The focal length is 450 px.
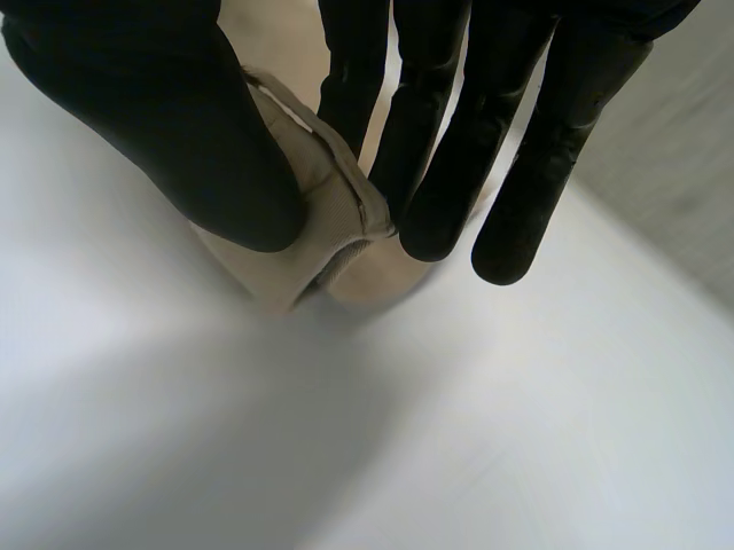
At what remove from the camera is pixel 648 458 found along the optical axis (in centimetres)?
34.4

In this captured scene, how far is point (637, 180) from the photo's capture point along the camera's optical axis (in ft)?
2.034

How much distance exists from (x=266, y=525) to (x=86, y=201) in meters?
0.239

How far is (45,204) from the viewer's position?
295 millimetres

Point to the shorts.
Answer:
(326, 212)

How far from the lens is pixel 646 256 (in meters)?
0.568

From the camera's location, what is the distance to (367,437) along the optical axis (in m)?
0.278

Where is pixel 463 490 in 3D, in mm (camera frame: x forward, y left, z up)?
(278, -62, -136)

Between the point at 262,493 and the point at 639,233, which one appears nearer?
the point at 262,493

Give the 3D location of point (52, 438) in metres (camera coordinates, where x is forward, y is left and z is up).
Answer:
(0.218, 0.151, -0.081)

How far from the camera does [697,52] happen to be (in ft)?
1.818

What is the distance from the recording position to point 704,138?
56.3 cm

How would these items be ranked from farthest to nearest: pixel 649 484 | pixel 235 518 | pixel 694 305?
pixel 694 305 → pixel 649 484 → pixel 235 518

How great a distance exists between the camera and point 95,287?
0.897ft

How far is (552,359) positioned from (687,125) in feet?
1.361

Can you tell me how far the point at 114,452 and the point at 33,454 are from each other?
0.034m

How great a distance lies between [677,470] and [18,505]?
428 millimetres

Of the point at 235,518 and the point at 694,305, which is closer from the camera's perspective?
the point at 235,518
